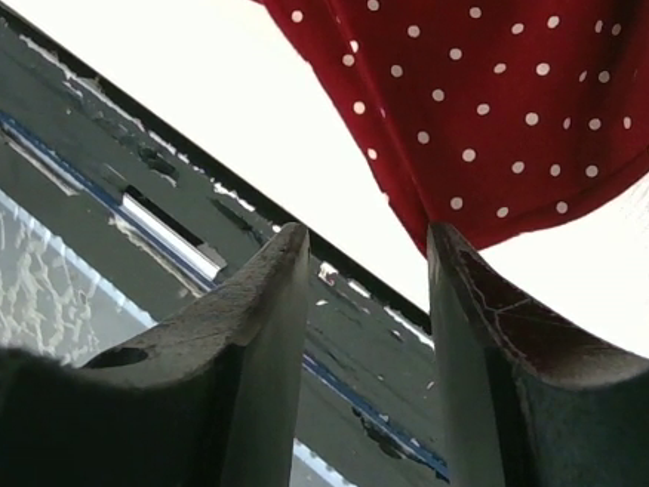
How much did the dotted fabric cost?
Can't tell from the photo.
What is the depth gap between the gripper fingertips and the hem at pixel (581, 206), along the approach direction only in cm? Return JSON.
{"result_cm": 2.1}
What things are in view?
Red polka-dot fabric, white surface, worn dark frame with a blue strip, two gripper fingers.
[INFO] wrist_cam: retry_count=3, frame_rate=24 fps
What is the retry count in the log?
The log gives a retry count of 3.
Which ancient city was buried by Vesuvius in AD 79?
Pompeii (Herculaneum was too).
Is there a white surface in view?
Yes, there is.
